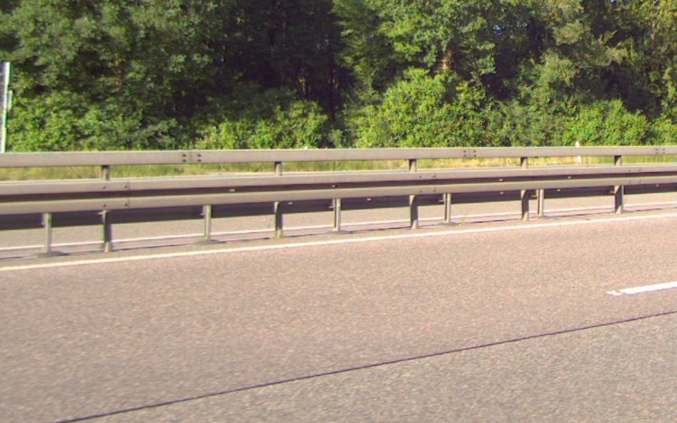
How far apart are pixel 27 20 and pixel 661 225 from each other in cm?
2681

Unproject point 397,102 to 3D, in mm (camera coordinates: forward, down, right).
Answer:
(35199, -4776, 2704)

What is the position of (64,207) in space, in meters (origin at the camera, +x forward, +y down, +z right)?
(8.93, -0.07, -2.85)

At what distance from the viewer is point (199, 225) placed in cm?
1364

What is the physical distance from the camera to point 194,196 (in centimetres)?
948

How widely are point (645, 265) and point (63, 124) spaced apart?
98.5ft

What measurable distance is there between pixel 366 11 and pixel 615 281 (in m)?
34.6

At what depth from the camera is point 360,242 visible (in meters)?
8.83

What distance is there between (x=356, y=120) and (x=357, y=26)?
27.5ft

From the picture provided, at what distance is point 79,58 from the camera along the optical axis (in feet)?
116

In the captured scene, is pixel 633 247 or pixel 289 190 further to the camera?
pixel 289 190

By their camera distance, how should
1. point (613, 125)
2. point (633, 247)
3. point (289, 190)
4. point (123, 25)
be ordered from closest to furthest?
point (633, 247), point (289, 190), point (123, 25), point (613, 125)

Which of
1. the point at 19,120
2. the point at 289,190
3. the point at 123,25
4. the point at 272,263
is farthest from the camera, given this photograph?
the point at 19,120

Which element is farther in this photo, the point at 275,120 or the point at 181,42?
the point at 275,120

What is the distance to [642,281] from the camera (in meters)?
6.80

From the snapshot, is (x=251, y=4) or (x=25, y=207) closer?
(x=25, y=207)

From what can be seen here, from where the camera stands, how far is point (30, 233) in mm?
12696

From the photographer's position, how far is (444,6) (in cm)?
3528

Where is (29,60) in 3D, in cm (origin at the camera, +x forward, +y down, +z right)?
(3421, -608, -1254)

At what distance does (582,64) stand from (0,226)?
3713 cm

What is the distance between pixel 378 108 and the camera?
34.9m

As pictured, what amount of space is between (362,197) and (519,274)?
232 inches

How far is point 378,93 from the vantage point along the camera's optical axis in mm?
36720
